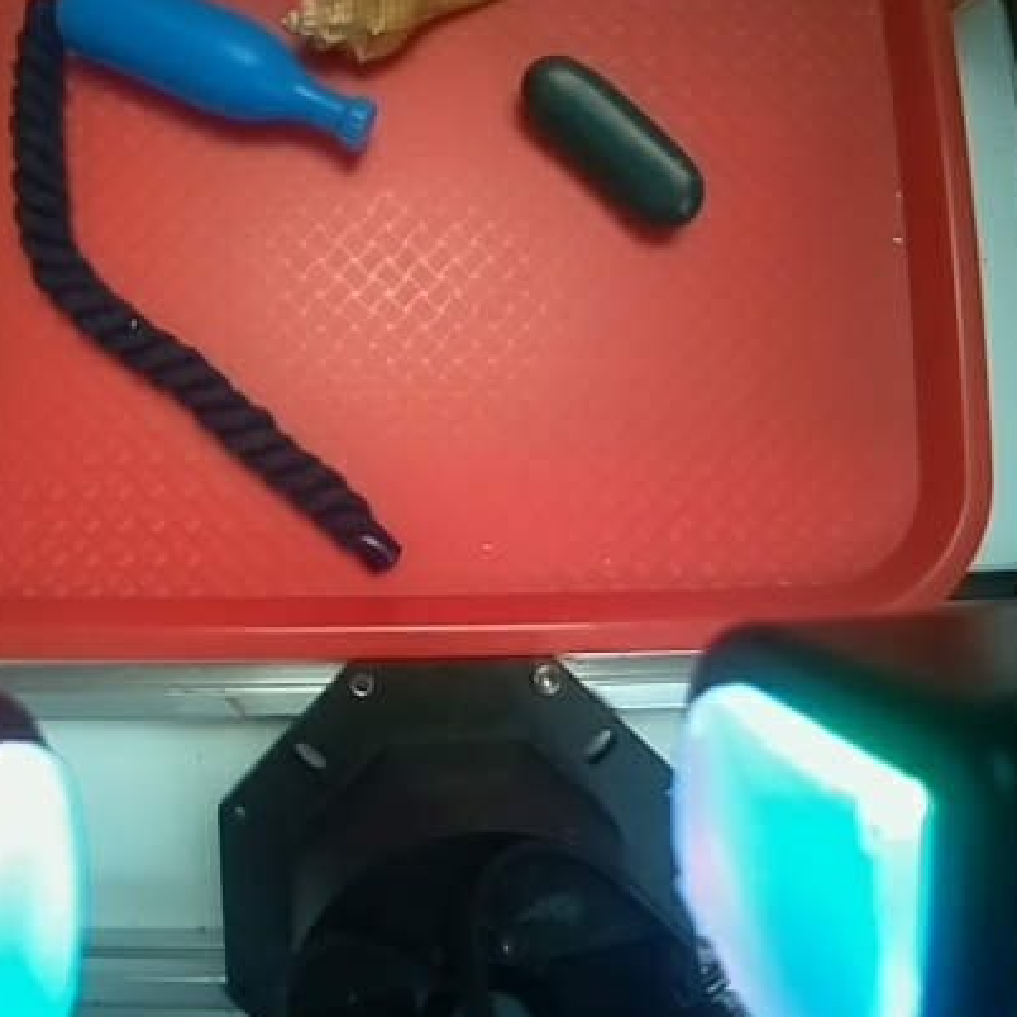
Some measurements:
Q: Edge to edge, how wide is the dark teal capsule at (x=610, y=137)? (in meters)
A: About 0.027 m.
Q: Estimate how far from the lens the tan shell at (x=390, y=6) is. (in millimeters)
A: About 262 mm.
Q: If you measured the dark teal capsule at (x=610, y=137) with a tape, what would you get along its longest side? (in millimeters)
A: About 73 mm.
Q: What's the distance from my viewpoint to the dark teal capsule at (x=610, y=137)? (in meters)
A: About 0.269 m.
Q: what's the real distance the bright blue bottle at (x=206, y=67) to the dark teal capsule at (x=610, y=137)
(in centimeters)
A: About 13.2 cm.
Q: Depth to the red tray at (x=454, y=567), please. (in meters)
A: About 0.279 m.
